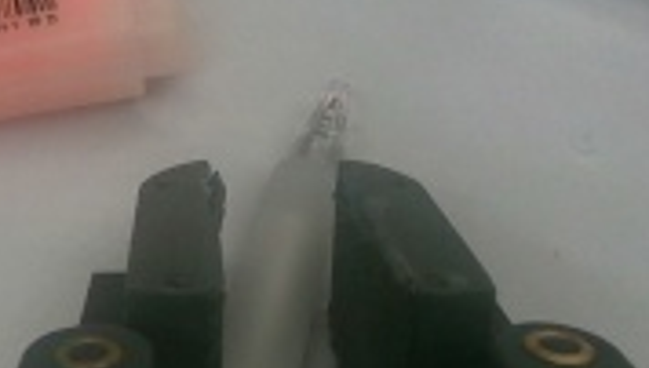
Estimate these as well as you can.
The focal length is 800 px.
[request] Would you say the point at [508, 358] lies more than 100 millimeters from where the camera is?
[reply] no
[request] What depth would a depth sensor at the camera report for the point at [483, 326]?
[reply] approx. 74 millimeters
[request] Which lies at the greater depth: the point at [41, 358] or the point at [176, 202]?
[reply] the point at [176, 202]
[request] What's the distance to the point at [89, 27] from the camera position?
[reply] approx. 108 millimeters
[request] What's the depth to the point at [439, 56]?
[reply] approx. 131 millimeters
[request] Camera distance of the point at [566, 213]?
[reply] approx. 122 millimeters
